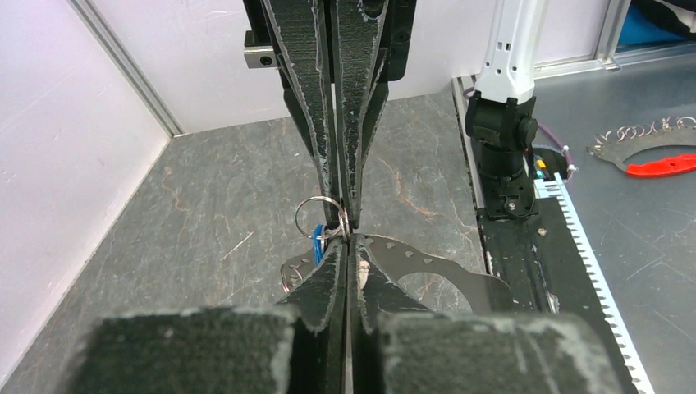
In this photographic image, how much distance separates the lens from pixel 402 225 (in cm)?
54.6

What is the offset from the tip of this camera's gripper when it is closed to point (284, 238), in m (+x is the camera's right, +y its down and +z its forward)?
(-0.112, 0.048, 0.437)

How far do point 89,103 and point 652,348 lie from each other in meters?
0.997

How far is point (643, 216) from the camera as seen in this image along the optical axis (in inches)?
18.11

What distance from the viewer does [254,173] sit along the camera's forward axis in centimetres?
72.6

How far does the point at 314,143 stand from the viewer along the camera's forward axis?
4.98 inches

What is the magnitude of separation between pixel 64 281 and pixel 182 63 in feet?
1.679

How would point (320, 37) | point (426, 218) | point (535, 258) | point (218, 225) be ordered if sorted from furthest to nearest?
point (218, 225) → point (426, 218) → point (535, 258) → point (320, 37)

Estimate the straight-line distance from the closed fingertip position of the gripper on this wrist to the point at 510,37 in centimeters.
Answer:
37.5

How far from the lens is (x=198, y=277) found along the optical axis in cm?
57.2

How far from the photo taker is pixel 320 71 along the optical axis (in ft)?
0.391

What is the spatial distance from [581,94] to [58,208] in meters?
0.988

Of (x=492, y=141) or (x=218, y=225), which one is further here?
(x=218, y=225)

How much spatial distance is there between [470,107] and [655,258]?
28.6cm

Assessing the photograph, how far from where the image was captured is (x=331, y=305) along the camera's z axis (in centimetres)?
7.9

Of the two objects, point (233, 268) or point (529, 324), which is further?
point (233, 268)

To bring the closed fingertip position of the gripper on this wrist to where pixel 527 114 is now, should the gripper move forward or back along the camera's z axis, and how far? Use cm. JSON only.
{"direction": "forward", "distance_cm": 31.2}

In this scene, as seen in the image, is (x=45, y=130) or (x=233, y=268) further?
(x=45, y=130)

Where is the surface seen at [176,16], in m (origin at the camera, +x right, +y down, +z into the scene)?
(-0.371, -0.380, 0.737)

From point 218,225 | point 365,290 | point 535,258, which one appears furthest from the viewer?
point 218,225

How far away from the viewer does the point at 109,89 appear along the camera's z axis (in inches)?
30.72

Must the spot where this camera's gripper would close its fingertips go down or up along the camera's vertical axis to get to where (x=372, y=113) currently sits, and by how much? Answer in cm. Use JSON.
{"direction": "up", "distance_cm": 5.8}

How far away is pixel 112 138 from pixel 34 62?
0.184 metres

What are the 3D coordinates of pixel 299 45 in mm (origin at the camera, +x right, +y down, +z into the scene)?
(-18, -50, 116)

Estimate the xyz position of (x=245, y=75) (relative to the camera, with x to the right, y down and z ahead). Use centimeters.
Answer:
(-25.1, -28.5, 82.4)

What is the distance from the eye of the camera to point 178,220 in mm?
681

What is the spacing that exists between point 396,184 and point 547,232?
0.241 meters
